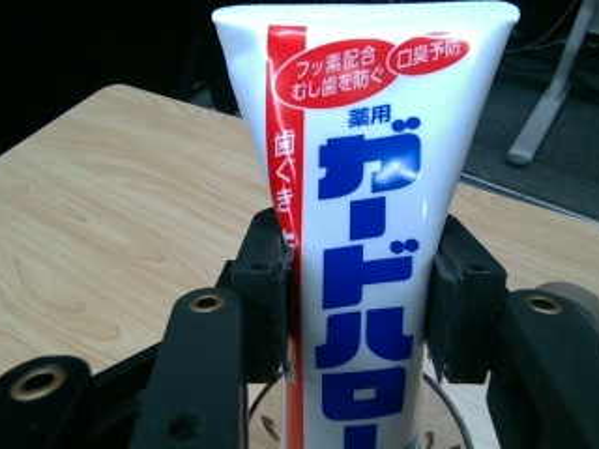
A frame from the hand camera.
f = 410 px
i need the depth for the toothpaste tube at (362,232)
approximately 0.080 metres

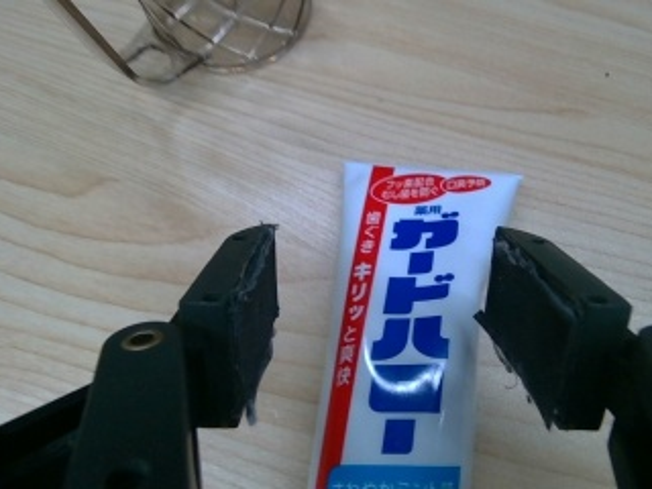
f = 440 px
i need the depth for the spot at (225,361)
approximately 0.075 metres

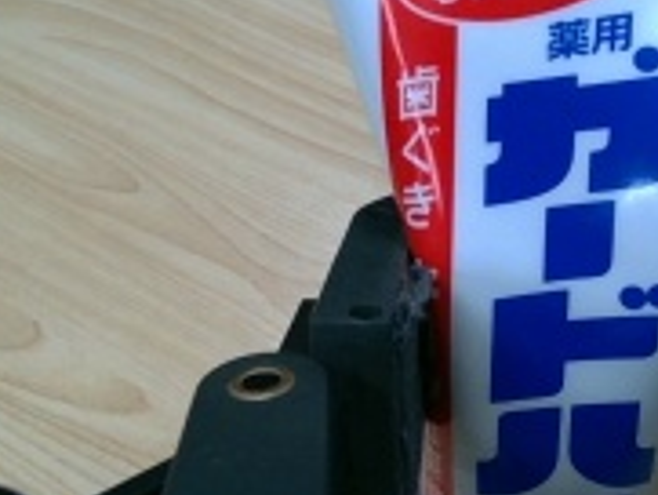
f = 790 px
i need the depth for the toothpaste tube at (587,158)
approximately 0.072 metres

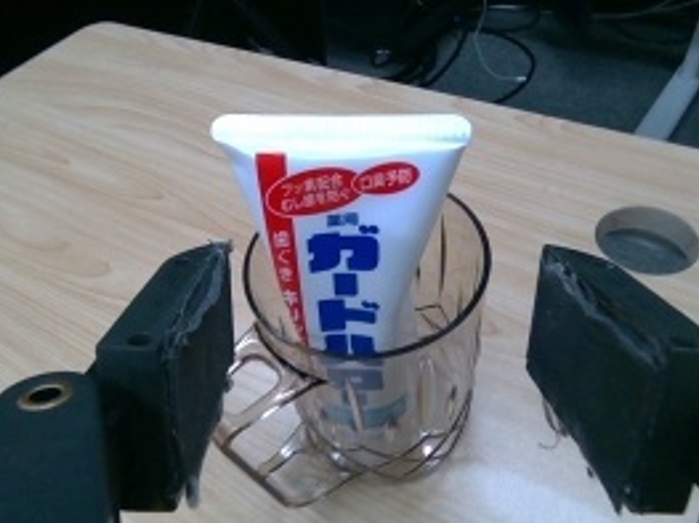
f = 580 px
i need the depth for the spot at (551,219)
approximately 0.318 metres

